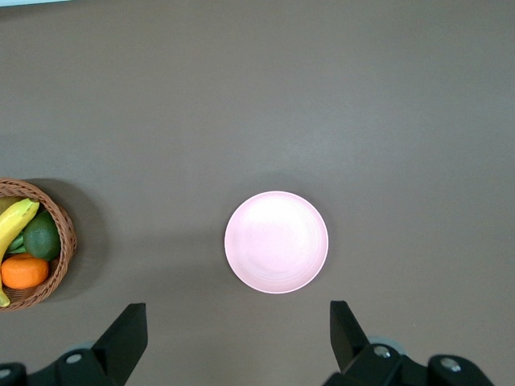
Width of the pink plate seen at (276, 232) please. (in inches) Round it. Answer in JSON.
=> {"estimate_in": 8}
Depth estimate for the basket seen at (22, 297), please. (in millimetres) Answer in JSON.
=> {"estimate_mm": 567}
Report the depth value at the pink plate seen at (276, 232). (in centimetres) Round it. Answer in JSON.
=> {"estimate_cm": 61}
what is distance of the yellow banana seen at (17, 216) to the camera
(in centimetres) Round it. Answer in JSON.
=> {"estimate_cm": 53}
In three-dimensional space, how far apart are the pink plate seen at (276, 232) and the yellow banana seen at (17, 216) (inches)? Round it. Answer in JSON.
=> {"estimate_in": 18}
